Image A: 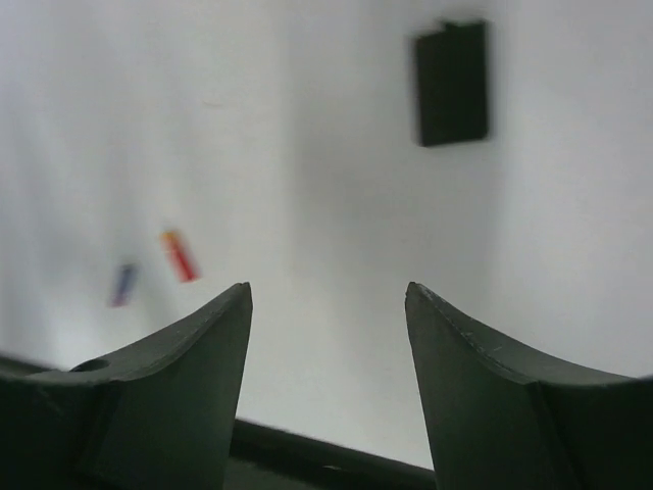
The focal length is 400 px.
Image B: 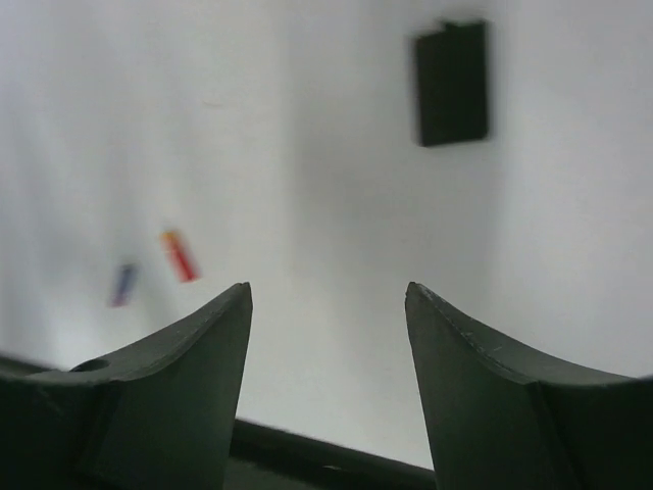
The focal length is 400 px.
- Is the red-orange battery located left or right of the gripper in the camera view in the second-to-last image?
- Left
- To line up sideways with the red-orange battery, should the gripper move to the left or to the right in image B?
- Left
